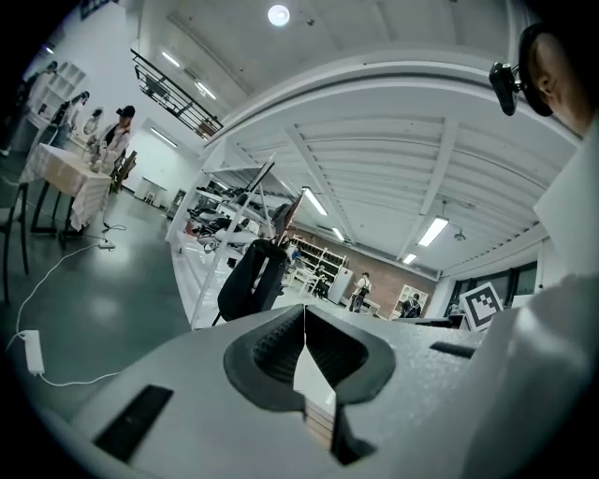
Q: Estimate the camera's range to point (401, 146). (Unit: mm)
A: 1290 mm from the camera.
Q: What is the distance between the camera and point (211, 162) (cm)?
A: I'd estimate 225.8 cm.
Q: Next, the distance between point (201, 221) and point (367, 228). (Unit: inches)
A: Close to 164.3 in.
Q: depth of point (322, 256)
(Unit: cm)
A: Estimated at 510.2 cm.
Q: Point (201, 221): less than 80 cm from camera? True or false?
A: False
